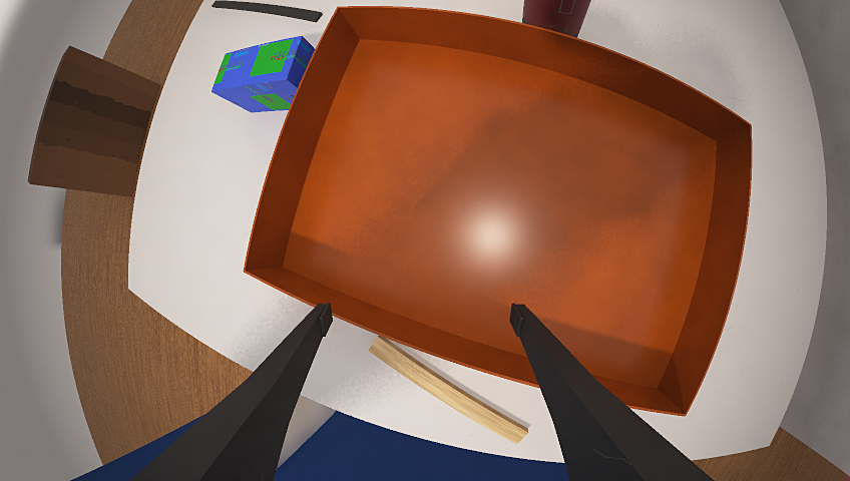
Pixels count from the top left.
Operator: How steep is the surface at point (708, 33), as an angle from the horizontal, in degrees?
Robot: roughly 0 deg
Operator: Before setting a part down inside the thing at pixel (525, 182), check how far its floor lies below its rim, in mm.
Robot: roughly 45 millimetres
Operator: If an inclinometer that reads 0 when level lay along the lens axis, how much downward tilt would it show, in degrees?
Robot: roughly 79 deg
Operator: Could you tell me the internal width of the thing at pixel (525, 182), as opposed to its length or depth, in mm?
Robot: roughly 207 millimetres
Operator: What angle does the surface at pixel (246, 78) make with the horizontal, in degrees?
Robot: roughly 1 deg
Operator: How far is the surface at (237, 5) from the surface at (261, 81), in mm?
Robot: roughly 240 millimetres
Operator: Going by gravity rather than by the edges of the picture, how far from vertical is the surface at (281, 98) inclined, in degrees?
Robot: roughly 0 deg
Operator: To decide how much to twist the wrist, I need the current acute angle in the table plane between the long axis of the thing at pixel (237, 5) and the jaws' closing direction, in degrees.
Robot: roughly 31 deg
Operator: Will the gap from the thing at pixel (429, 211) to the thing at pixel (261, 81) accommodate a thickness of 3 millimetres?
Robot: yep
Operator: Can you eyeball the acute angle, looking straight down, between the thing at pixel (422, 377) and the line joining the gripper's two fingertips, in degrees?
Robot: roughly 33 deg
